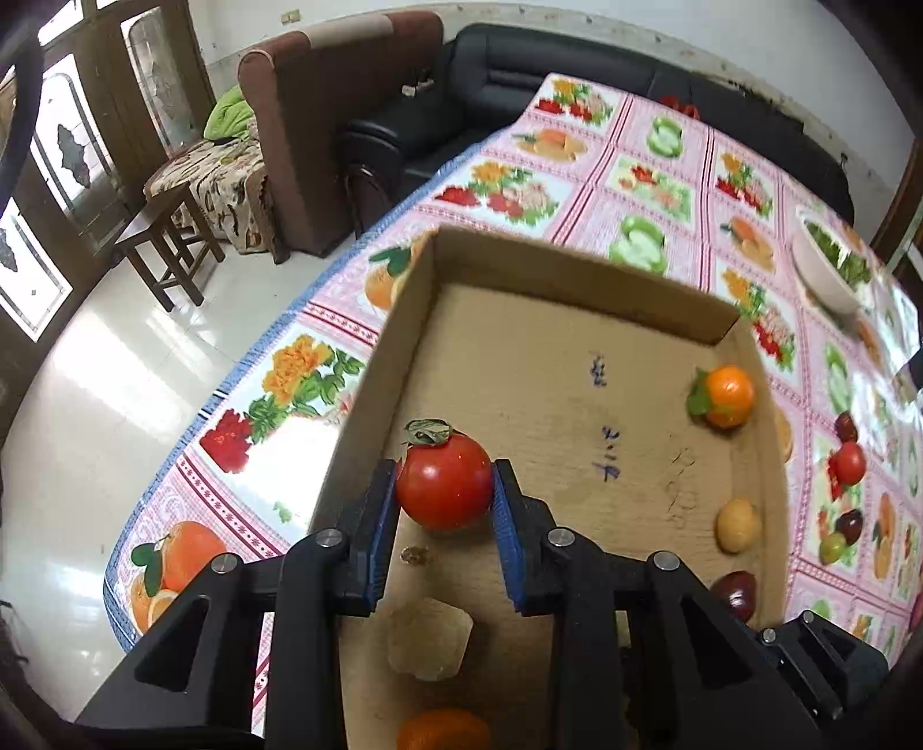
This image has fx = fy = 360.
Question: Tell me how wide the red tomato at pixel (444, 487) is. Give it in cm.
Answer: ~2.9 centimetres

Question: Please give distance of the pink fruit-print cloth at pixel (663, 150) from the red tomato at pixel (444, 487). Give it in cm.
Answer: ~45.5 centimetres

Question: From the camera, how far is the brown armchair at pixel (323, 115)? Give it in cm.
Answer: ~91.0 centimetres

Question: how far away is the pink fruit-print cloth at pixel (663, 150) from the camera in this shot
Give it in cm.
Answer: ~30.3 centimetres

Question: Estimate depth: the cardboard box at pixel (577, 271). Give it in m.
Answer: ~0.183 metres

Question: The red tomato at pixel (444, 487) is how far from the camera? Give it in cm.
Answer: ~9.9 centimetres

